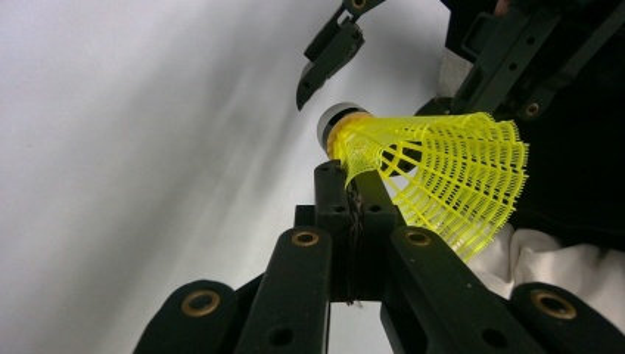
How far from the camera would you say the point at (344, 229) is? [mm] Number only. 84
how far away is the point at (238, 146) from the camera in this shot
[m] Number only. 0.225
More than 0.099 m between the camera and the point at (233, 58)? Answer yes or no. yes
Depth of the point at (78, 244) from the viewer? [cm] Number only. 16.6
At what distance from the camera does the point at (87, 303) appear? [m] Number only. 0.161
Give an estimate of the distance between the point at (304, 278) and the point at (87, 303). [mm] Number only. 156
